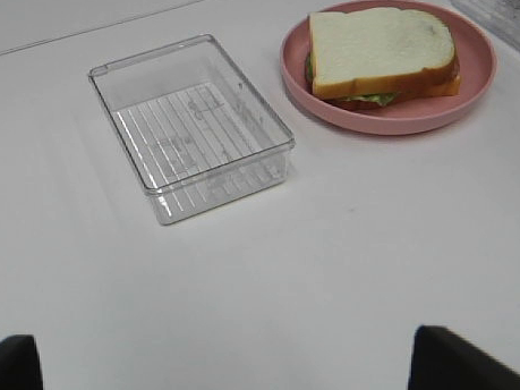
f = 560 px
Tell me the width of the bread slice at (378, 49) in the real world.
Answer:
133 millimeters
